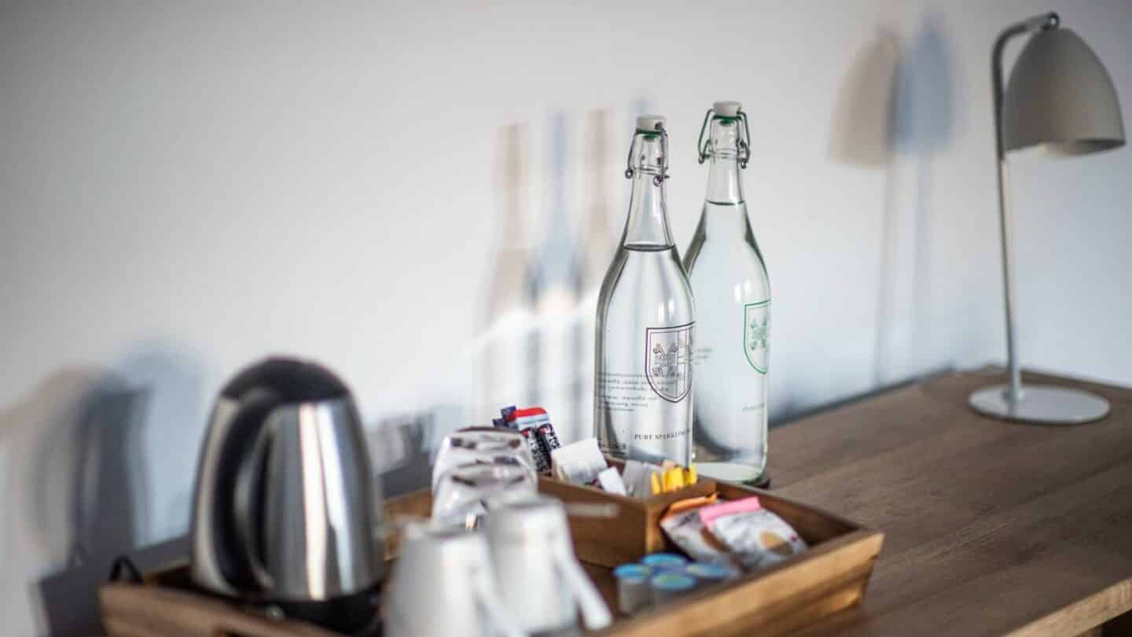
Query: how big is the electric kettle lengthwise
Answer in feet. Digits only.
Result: 0.6
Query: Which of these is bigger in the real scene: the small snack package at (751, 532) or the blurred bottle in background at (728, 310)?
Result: blurred bottle in background
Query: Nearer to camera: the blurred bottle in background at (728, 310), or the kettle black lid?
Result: kettle black lid
